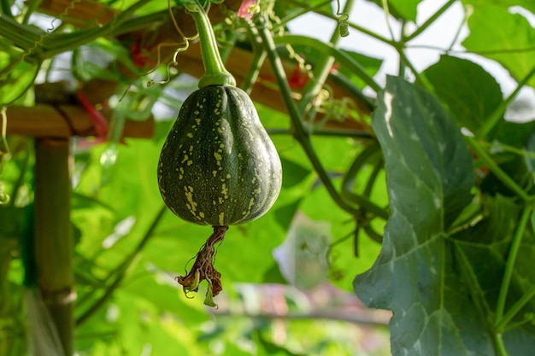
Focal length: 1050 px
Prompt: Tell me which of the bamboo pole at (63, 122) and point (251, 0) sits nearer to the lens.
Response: Point (251, 0)

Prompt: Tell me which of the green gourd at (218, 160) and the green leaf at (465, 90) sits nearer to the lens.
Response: The green gourd

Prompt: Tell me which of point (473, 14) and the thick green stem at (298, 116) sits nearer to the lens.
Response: The thick green stem at (298, 116)

